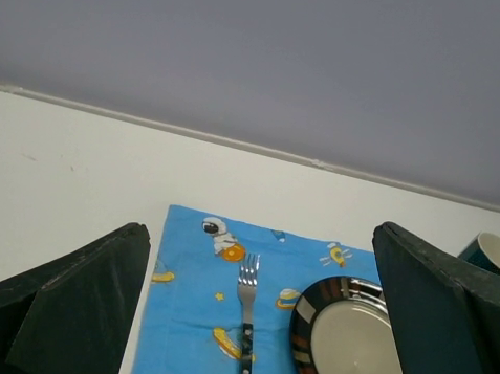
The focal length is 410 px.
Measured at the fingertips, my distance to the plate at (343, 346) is 413 mm.
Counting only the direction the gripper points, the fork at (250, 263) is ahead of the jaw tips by 188 mm.
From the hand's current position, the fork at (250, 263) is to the left.
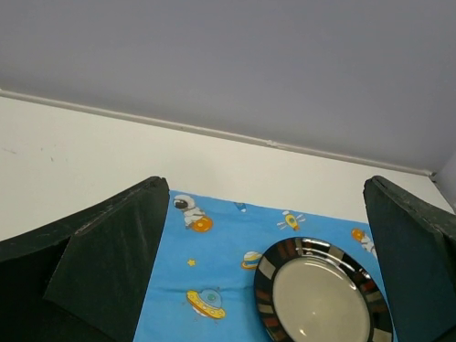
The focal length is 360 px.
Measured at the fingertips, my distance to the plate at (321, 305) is 443 mm.
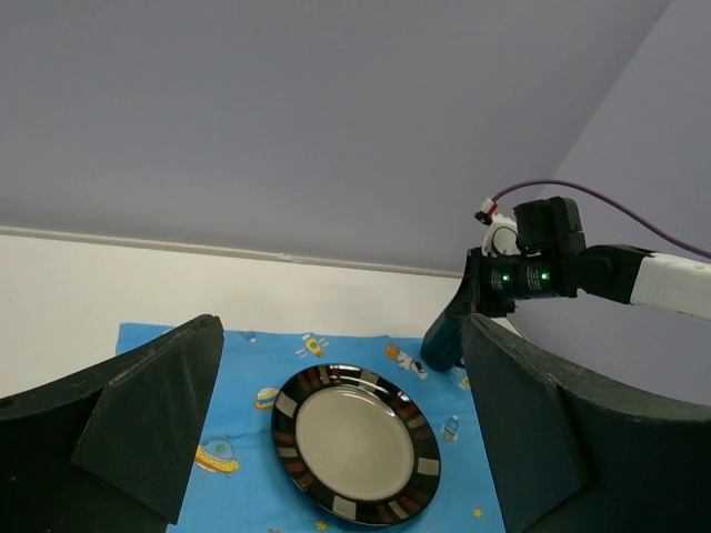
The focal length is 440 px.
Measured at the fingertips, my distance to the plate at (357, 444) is 434 mm.
